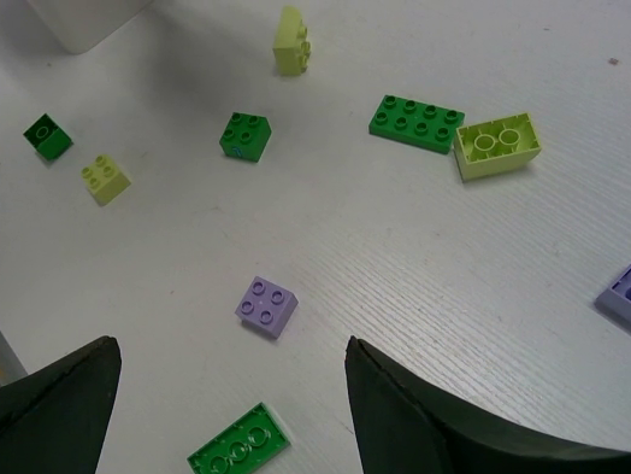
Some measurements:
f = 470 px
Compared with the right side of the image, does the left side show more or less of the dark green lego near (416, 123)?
less
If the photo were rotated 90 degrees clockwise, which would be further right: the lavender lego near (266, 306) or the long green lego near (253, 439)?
the lavender lego
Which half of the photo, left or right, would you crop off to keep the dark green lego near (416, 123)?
left
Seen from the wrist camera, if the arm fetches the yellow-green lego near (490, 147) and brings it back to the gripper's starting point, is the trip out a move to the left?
no
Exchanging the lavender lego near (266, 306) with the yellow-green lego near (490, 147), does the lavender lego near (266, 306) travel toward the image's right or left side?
right
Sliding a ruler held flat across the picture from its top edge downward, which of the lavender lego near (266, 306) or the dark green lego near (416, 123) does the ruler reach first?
the dark green lego
